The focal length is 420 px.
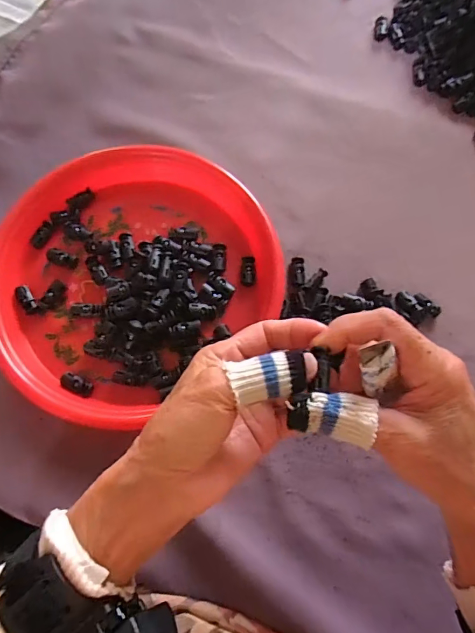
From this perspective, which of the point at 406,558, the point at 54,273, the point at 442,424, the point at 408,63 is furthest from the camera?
the point at 408,63

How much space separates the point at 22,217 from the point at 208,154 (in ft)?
0.632

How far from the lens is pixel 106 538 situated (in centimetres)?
21.6

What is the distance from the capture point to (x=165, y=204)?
1.356 ft

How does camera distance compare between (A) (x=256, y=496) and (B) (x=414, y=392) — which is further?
(A) (x=256, y=496)

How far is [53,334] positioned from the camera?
1.227 ft

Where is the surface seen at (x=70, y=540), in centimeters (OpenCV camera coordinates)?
(-8.6, 11.5, 21.4)

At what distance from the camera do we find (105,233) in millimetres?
401

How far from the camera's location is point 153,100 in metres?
0.450

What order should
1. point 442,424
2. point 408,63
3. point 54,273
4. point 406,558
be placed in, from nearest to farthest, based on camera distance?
point 442,424 < point 406,558 < point 54,273 < point 408,63

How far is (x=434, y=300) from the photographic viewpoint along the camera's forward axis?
1.266ft

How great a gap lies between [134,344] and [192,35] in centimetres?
36.1

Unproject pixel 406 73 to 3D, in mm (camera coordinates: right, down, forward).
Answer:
(187, -270, 462)

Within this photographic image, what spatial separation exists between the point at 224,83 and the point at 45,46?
0.634ft

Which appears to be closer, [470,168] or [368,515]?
[368,515]

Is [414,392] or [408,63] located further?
[408,63]

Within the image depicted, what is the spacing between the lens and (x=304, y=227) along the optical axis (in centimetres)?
41.3

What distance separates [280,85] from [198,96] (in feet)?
0.295

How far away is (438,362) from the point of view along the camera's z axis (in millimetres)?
205

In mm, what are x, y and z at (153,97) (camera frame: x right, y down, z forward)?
(-91, -237, 451)

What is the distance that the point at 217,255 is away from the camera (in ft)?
1.277

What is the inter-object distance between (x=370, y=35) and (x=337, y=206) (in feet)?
0.729

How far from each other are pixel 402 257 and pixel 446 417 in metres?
0.236
